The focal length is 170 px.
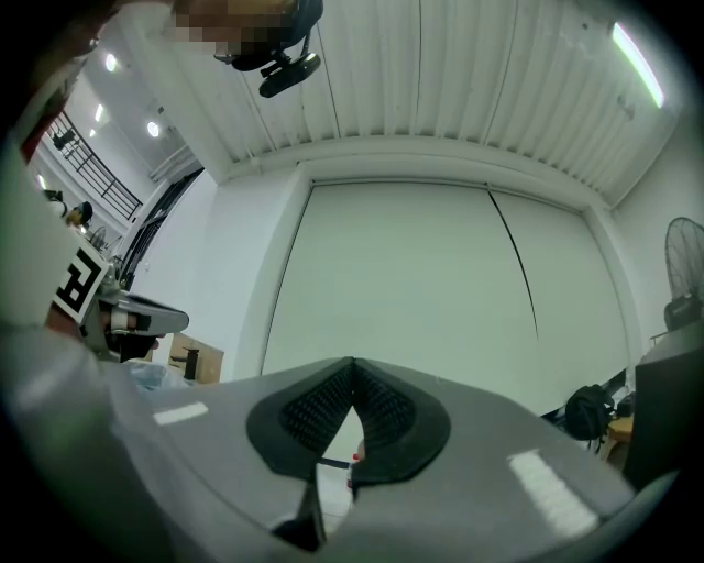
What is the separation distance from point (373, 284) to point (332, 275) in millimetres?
269

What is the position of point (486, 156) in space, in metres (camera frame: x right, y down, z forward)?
(1.269, -1.152, 1.116)

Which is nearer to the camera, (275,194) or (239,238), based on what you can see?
(239,238)

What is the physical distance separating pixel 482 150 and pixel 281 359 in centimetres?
241.4

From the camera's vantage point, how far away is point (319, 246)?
1180 millimetres

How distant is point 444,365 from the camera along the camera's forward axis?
74.5 centimetres

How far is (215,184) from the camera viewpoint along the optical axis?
5.550 ft

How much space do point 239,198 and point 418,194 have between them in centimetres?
168.3

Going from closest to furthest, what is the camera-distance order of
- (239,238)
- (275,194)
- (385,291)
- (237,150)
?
(385,291)
(239,238)
(275,194)
(237,150)

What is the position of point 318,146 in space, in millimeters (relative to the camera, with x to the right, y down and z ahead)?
(-345, -1271, 1355)

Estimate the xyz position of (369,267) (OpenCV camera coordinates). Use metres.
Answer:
(0.097, -0.060, 1.052)

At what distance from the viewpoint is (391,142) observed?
124.9 centimetres

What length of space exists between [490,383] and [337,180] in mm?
1932

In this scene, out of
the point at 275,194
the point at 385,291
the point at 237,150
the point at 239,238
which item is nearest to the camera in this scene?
the point at 385,291

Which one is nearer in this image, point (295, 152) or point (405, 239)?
point (405, 239)

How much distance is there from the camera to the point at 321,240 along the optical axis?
1204mm

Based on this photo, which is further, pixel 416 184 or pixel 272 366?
pixel 416 184

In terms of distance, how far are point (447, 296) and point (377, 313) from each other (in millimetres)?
426

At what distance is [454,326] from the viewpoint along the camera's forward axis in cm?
82.4

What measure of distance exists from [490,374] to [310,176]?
2088 mm

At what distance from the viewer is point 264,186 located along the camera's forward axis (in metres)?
1.36

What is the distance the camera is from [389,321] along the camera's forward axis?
35.05 inches

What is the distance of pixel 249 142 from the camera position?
1336 mm
